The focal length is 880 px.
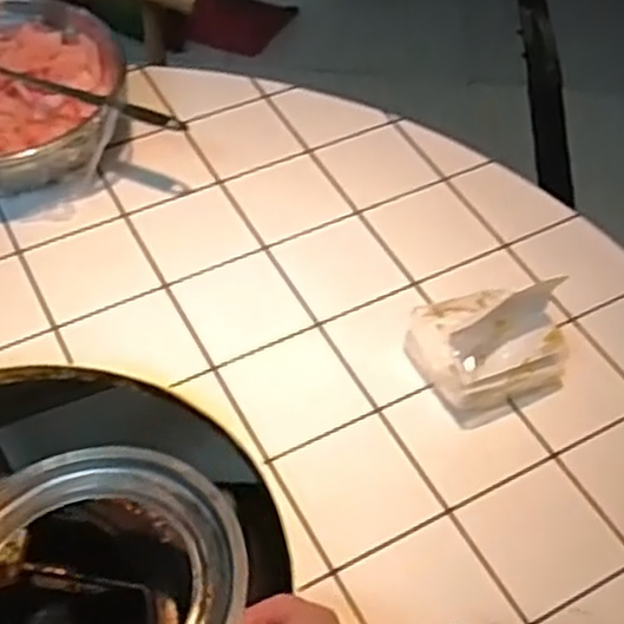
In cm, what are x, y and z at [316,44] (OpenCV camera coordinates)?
(1.2, -70.7, 237.5)

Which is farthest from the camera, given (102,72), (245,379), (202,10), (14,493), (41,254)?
(202,10)

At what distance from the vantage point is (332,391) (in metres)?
0.720

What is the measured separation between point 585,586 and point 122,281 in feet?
1.506

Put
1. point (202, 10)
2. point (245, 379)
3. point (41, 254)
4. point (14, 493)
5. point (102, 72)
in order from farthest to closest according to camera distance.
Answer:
point (202, 10) → point (102, 72) → point (41, 254) → point (245, 379) → point (14, 493)

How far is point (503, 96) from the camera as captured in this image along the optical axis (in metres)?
2.223

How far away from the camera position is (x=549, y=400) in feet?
2.374

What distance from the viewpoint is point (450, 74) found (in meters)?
2.335

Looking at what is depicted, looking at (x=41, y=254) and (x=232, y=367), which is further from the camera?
(x=41, y=254)

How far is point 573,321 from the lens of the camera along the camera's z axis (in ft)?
2.529

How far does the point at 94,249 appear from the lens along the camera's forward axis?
0.812 m

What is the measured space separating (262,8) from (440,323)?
1705 millimetres

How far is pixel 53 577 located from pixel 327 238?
1.299 ft

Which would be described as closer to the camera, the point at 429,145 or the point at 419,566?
the point at 419,566

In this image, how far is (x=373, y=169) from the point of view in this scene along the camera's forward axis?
889 millimetres

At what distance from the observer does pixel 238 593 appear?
22.23 inches

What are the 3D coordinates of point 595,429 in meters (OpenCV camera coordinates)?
(0.227, 0.094, 0.703)

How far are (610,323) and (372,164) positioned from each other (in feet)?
0.936

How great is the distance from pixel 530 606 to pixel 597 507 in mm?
101

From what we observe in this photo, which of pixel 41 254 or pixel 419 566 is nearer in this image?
pixel 419 566

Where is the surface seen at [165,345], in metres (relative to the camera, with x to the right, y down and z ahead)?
(-0.123, 0.028, 0.744)

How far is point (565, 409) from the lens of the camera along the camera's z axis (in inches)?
28.23

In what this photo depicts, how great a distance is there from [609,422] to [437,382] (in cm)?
14.4
